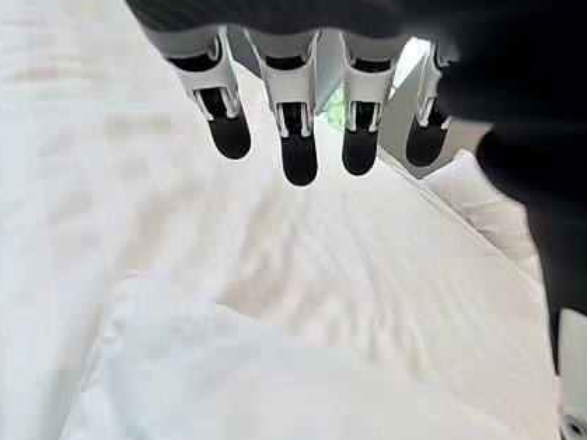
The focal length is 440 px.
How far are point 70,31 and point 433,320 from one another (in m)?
0.482

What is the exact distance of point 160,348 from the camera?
21.6 cm

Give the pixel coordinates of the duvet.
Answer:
[182, 432]

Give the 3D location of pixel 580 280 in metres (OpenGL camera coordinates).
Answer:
(0.043, -0.009, -0.059)

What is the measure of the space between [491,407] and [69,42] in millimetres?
534

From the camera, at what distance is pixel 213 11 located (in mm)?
81

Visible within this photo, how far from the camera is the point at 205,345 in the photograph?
0.761 feet

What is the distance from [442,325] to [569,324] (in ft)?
1.450

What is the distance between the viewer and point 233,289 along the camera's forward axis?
28.9 cm

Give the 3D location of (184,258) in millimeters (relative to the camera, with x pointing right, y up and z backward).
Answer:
(-67, -25, -284)

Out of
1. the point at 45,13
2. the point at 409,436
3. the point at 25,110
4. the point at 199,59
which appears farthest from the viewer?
the point at 45,13

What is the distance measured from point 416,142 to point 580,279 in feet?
0.405

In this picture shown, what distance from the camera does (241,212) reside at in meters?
0.381

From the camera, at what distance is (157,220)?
0.300 metres

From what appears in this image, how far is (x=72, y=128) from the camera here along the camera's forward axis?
34.4 centimetres

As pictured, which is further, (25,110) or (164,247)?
(25,110)

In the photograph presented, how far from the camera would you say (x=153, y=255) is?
0.880ft

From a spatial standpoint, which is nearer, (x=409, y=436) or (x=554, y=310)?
(x=554, y=310)
